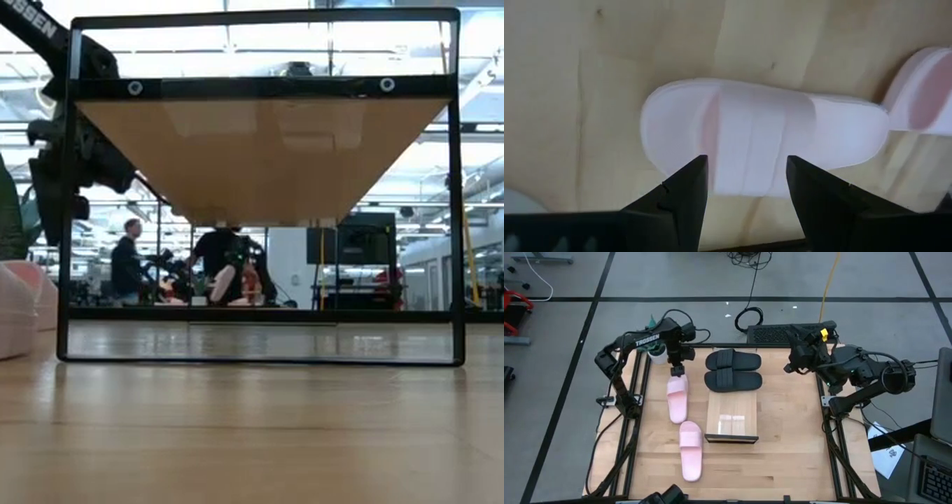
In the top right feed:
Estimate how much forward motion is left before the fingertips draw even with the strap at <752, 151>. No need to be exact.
0.05 metres
